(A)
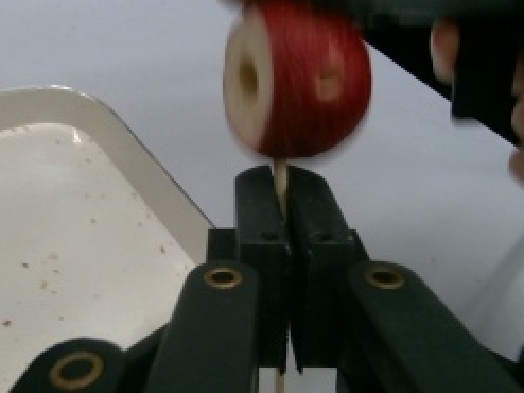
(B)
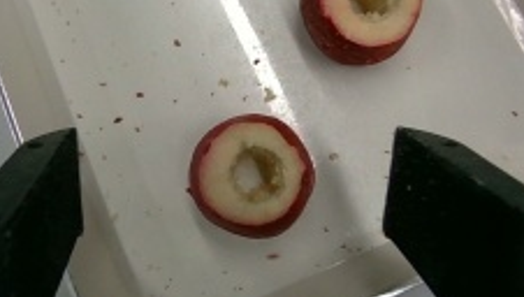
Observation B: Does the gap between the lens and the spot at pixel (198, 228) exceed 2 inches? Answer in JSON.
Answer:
{"estimate": true}
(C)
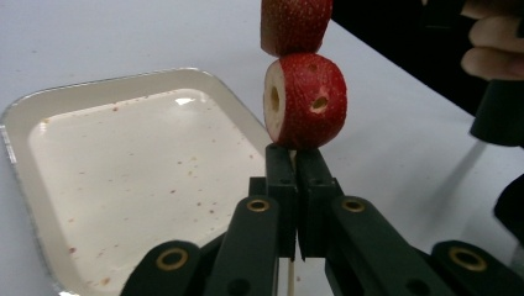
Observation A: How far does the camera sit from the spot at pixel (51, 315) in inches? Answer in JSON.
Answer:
{"estimate_in": 6.2}
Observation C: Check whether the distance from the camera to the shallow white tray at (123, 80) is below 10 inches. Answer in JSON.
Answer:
{"estimate": true}
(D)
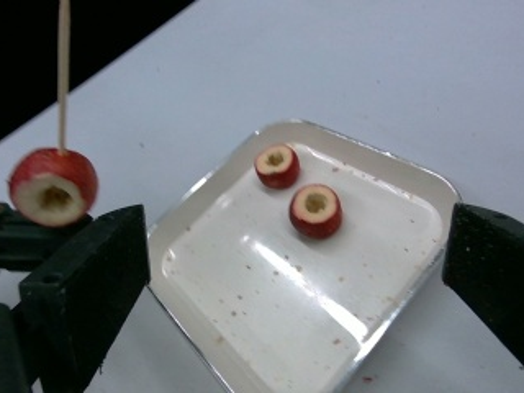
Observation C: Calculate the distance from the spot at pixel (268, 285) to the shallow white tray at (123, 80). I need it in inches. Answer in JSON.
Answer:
{"estimate_in": 8.1}
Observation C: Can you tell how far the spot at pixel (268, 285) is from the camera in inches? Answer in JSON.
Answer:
{"estimate_in": 1.9}
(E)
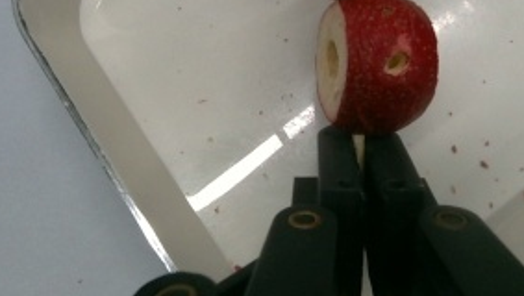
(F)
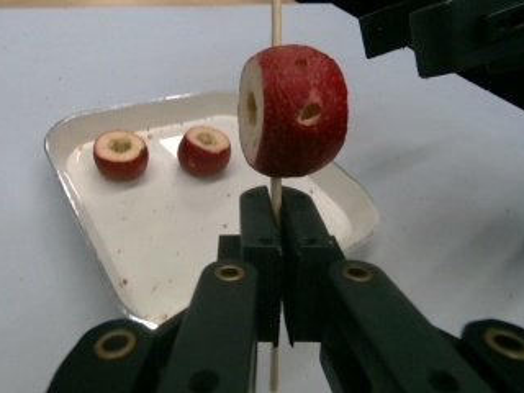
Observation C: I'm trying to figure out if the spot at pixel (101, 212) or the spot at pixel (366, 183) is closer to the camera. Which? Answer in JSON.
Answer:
{"estimate": "spot at pixel (101, 212)"}
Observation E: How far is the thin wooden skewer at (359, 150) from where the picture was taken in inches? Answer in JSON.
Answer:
{"estimate_in": 3.6}
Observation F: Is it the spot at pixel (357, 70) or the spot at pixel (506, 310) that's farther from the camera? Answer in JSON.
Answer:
{"estimate": "spot at pixel (357, 70)"}
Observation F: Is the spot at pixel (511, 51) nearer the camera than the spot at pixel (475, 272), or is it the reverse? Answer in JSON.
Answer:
{"estimate": "spot at pixel (511, 51)"}
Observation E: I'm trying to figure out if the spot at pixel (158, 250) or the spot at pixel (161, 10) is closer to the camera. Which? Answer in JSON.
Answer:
{"estimate": "spot at pixel (158, 250)"}
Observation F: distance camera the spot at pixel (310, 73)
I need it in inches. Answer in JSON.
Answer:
{"estimate_in": 2.6}
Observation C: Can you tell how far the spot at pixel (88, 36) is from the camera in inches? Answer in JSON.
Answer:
{"estimate_in": 10.1}
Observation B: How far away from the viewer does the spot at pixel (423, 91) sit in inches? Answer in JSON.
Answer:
{"estimate_in": 5.8}
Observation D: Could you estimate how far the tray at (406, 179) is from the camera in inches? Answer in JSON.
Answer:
{"estimate_in": 8.0}
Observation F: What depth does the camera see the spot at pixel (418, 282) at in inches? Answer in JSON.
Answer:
{"estimate_in": 7.8}
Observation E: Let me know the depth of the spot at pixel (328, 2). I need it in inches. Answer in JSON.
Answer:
{"estimate_in": 4.7}
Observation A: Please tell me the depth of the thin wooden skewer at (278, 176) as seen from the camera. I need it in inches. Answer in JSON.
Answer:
{"estimate_in": 3.6}
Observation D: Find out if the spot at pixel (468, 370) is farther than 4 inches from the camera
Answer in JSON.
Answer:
{"estimate": true}
